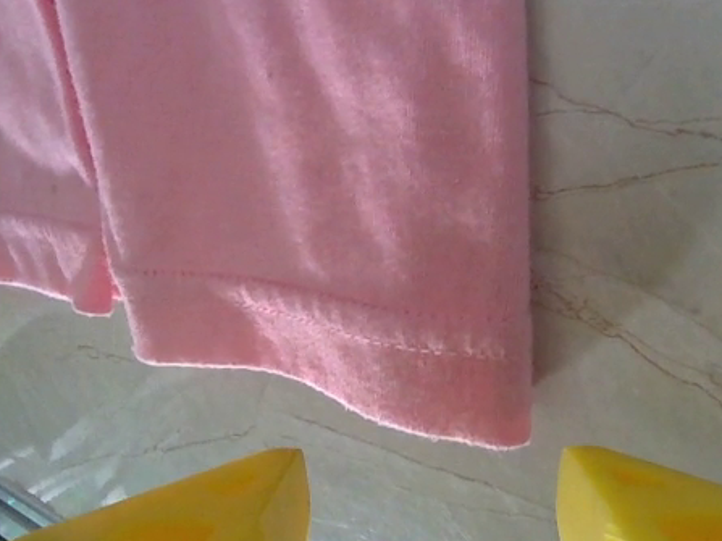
Moving the stitched hem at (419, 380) over to the pink cloth at (218, 81) requires a horizontal shift in the frame to the left.
Vertical direction in the photo, the stitched hem to the pink cloth at (218, 81): up.
